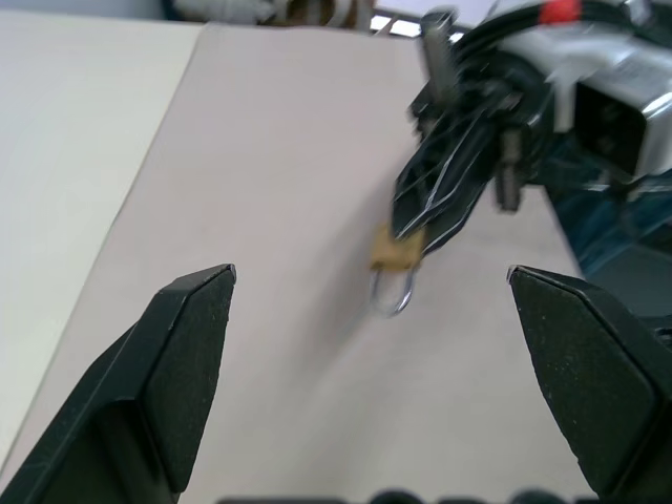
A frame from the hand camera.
Give me the range from the camera to the spot at pixel <212, 357>. Use centimetres. Leave out the unit.
8.7
From where this photo was taken, how far away is the spot at pixel <118, 387> (centimetres)? Leave out the unit.
5.9
The spot at pixel <533, 20> is how far from the spot at pixel <552, 236> (centimetres)? Leave out the unit.
17.1
What's the camera depth reading for the spot at pixel <552, 236> (centimetres)? Leave out the unit.
30.2
How far into the scene is the spot at pixel <287, 370>, counting from the camera (centimetres)? Leave out the unit.
25.3
How far from the camera would you say the spot at pixel <533, 20> is (centimetres)? Leave out the unit.
17.6
